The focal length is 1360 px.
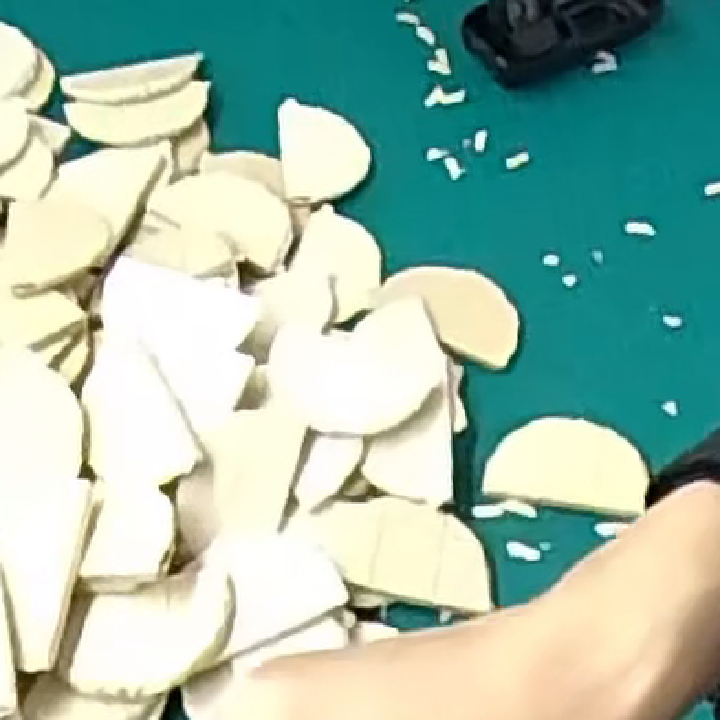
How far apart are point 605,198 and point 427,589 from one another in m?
0.23

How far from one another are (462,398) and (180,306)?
0.13 meters

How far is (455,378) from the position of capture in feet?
1.93

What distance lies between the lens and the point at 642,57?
712mm

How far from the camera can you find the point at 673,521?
30.5 cm

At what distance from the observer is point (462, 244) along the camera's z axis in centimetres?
64.7

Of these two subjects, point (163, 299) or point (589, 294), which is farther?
point (589, 294)

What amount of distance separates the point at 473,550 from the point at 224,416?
0.371ft

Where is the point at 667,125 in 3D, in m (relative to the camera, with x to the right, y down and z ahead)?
(0.159, -0.121, 0.687)

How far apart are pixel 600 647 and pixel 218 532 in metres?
0.27

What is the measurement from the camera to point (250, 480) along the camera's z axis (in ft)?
1.77

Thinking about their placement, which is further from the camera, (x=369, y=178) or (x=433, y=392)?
(x=369, y=178)

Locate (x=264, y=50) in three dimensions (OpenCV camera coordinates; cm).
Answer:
(-5.1, -16.5, 72.2)

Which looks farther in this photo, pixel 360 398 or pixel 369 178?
pixel 369 178

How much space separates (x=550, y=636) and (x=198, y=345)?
0.990 feet

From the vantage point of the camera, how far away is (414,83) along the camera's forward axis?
704 mm

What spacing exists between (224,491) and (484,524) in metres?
0.11

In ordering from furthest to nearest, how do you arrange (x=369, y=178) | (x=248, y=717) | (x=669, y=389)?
(x=369, y=178)
(x=669, y=389)
(x=248, y=717)

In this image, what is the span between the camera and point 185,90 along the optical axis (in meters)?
0.68

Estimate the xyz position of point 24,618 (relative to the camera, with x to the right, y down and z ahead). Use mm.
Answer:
(-120, 93, 505)

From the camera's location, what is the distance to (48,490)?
1.744 feet

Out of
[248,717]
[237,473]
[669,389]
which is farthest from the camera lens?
[669,389]

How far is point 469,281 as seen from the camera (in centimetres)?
62.8
